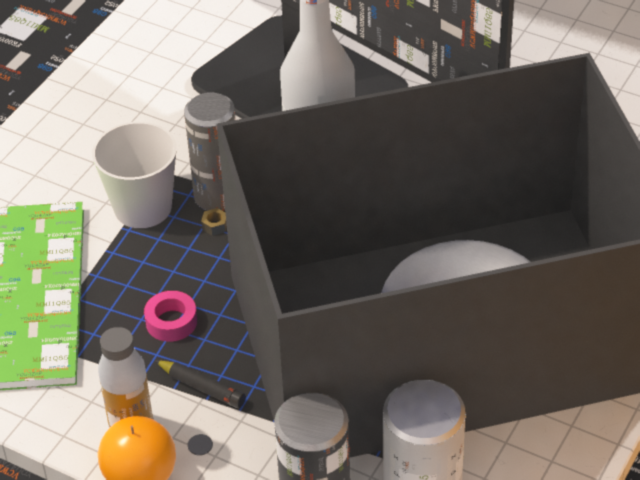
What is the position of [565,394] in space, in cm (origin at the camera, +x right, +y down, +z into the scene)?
(23.7, 14.9, 166.4)

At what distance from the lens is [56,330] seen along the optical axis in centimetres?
175.7

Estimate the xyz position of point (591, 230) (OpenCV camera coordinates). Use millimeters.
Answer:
(285, -10, 1809)

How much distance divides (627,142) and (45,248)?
24.67 inches

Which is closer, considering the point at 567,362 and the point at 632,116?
the point at 567,362

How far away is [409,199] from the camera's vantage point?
70.59 inches

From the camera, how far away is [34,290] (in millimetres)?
1797

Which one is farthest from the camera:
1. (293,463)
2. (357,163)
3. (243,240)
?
(357,163)

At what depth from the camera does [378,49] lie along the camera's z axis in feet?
6.14

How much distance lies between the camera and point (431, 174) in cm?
177.5

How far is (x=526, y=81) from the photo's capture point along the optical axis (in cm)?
171.5

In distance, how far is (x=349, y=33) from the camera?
1.89 m

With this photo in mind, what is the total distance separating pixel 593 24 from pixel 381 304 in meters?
0.72

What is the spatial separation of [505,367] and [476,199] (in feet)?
0.86

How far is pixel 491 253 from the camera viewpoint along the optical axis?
1.78 meters

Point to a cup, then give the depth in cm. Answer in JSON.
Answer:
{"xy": [137, 159], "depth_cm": 188.9}

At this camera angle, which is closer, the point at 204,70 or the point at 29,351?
the point at 29,351

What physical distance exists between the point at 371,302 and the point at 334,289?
0.988 feet
